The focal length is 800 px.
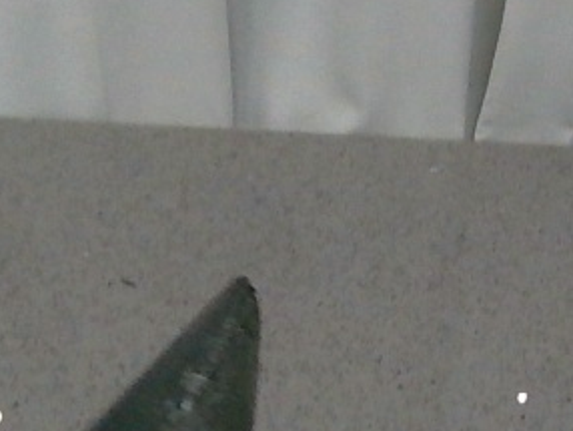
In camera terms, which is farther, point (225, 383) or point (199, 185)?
point (199, 185)

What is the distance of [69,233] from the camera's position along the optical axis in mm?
560

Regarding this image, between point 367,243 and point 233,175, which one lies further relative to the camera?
point 233,175

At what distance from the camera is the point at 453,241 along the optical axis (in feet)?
1.791

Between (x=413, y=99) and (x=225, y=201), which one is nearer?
(x=225, y=201)

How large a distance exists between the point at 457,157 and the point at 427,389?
24.3cm

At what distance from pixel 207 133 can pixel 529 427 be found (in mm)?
357

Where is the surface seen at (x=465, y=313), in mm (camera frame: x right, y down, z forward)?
(110, 60, 488)

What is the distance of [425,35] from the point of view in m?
0.607

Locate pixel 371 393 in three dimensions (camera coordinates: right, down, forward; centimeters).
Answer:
(4.7, 9.7, 44.2)

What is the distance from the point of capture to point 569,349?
1.524 feet

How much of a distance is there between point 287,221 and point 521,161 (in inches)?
7.88

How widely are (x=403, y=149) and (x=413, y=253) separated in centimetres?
13.1

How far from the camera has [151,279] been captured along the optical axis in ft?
1.710

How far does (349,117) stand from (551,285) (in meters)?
0.233

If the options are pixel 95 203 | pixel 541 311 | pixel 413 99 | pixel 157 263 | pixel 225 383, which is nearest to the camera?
pixel 225 383

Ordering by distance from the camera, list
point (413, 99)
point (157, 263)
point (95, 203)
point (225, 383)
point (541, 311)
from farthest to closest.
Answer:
point (413, 99), point (95, 203), point (157, 263), point (541, 311), point (225, 383)

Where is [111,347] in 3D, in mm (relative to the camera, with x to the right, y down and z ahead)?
(-99, 75, 474)

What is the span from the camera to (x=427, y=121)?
25.72 inches

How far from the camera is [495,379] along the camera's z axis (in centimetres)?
44.8

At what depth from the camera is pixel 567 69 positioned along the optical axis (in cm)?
60.9

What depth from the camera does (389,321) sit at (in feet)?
1.593

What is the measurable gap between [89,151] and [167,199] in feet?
0.311
